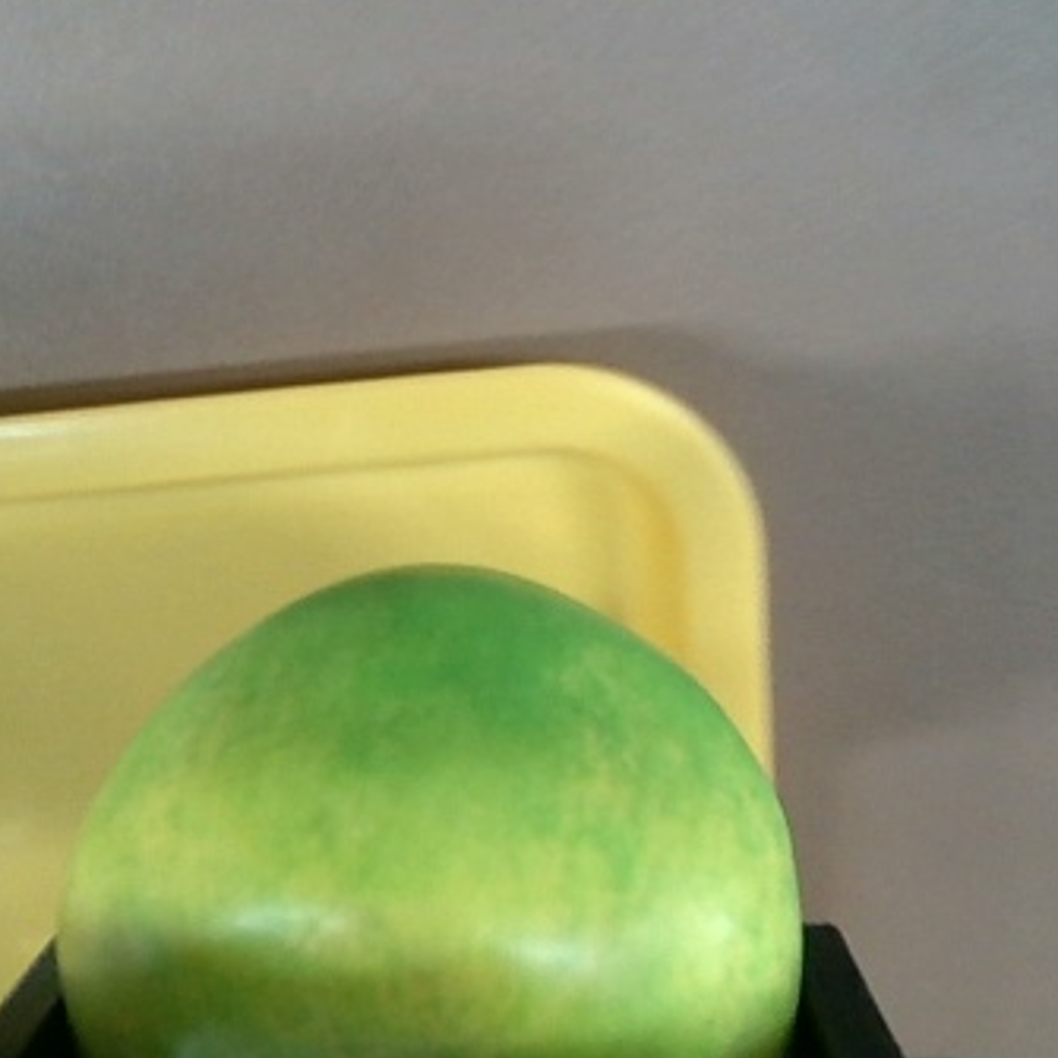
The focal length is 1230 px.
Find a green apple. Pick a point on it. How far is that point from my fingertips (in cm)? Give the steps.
Where the fingertips would meet: pixel (448, 961), depth: about 16.4 cm
Green apple: pixel (434, 920), depth: about 10.9 cm
Forward = object depth - fingertip depth = 10.9 - 16.4 = -5.5 cm
Right of the fingertips: about 0.2 cm
Down from the fingertips: about -2.4 cm
Total distance = sqrt(forward^2 + right^2 + down^2) = sqrt((-5.5)^2 + 0.2^2 + (-2.4)^2) = 6.0 cm
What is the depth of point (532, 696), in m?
0.122
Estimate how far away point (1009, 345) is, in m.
0.229
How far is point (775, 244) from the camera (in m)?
0.223
